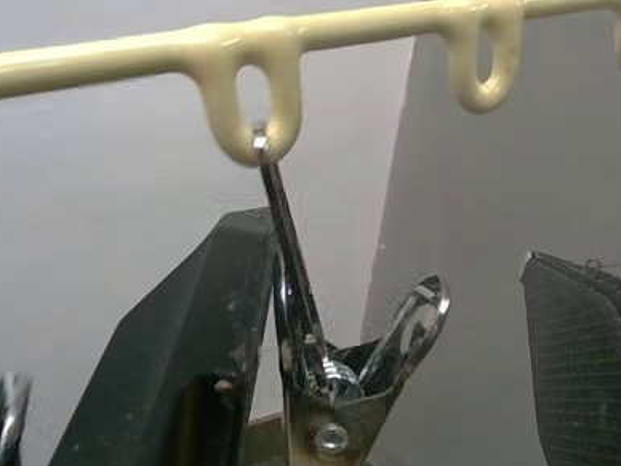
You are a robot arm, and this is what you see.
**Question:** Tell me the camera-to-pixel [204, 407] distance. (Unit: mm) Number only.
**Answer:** 67

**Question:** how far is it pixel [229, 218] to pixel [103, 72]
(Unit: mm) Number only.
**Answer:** 29

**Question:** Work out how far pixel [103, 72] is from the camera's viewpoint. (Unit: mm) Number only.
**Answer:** 96

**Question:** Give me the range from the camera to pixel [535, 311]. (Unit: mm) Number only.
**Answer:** 98

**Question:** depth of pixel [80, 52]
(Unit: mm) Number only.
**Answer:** 96

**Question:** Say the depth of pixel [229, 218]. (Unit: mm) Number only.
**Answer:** 94

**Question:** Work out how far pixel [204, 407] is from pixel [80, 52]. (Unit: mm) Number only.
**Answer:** 59

